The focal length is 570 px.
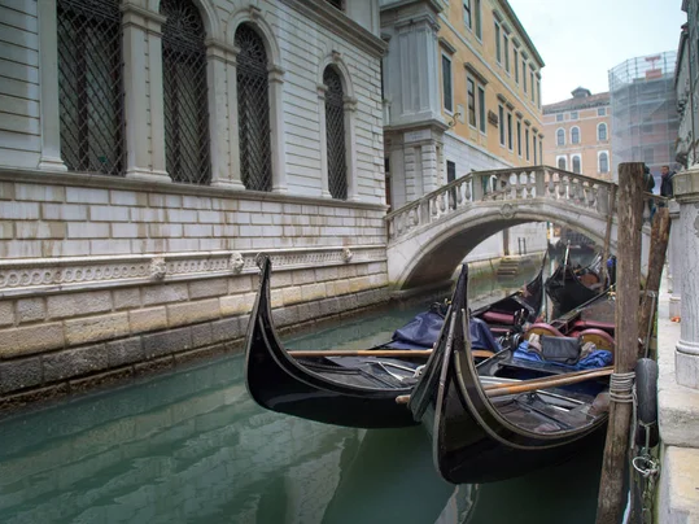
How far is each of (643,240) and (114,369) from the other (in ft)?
19.7

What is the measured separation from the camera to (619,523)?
2.12 m

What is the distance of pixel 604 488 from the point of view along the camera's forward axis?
2.08m

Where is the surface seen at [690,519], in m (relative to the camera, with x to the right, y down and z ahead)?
(0.75, 0.56, 1.23)

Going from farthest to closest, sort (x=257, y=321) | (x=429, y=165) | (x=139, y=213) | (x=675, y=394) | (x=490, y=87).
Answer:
(x=490, y=87)
(x=429, y=165)
(x=139, y=213)
(x=257, y=321)
(x=675, y=394)

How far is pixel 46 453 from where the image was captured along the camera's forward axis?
3.47 metres

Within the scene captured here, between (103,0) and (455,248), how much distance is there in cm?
651

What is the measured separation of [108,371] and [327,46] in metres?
5.12

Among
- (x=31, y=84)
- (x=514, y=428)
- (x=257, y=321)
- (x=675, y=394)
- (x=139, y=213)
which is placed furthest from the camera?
(x=139, y=213)

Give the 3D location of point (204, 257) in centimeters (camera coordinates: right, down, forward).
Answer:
(-143, -5, 568)

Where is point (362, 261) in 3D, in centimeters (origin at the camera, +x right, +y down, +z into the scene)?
(19, -1, 841)

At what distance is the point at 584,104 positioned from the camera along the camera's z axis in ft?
112

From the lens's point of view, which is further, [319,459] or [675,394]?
[319,459]

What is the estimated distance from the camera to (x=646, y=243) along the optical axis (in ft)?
22.8

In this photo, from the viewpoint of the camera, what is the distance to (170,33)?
5.64 m

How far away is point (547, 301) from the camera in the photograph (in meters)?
9.30

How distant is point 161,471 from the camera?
3218 mm

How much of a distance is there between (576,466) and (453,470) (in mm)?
1253

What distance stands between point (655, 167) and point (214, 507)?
2057cm

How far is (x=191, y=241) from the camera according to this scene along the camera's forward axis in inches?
222

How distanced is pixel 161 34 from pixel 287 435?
3903mm

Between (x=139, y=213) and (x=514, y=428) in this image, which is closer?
(x=514, y=428)

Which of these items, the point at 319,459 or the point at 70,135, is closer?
the point at 319,459
